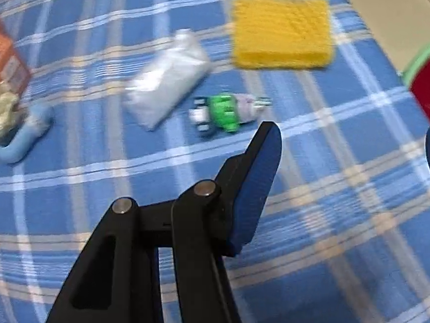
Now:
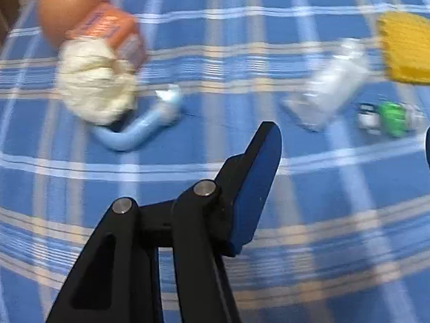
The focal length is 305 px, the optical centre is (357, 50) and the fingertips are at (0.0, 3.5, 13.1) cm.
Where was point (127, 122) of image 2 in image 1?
[13, 136]
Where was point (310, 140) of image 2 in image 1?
[150, 139]
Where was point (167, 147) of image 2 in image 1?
[40, 156]
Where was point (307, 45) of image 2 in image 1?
[158, 42]
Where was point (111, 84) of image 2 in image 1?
out of view
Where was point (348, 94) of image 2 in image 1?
[179, 89]
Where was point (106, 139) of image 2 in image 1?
out of view
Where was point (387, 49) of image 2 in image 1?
[235, 35]
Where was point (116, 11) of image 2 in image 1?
[0, 37]
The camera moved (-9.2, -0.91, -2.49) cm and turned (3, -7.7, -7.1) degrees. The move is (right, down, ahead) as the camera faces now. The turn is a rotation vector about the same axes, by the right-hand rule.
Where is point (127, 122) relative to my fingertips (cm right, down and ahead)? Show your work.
Same point in image 1: (13, 136)
Lens distortion: too large to triangulate
Depth by eye ≈ 16.1 cm
Right of the camera ≈ -15.7 cm
Down from the camera ≈ 4.9 cm
Offset = (right, down, depth) - fingertips = (-15.7, 4.9, 16.1) - (0.0, 3.5, 13.1) = (-15.7, 1.4, 3.0) cm
Between the fingers? no
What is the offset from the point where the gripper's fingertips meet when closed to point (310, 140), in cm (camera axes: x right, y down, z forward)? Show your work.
Same point in image 1: (150, 139)
Lens distortion: too large to triangulate
Depth by eye ≈ 20.2 cm
Right of the camera ≈ -3.2 cm
Down from the camera ≈ 6.2 cm
Offset = (right, down, depth) - fingertips = (-3.2, 6.2, 20.2) - (0.0, 3.5, 13.1) = (-3.2, 2.7, 7.1) cm
Between the fingers? no
